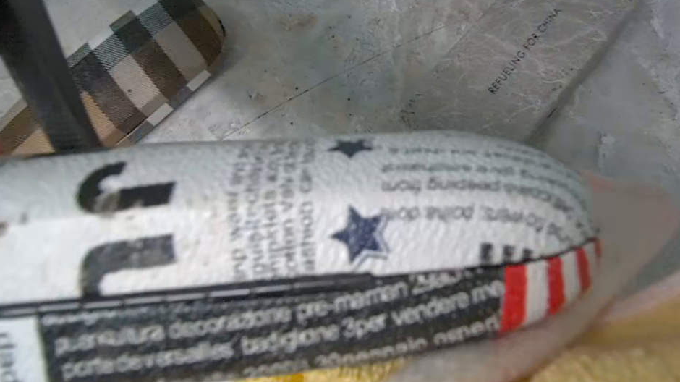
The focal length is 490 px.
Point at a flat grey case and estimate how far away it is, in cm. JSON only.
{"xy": [532, 45], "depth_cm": 29.2}
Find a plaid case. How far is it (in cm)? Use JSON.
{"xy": [133, 61], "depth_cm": 30.1}
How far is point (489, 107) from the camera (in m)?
0.281
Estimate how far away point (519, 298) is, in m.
0.081
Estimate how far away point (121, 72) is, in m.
0.300
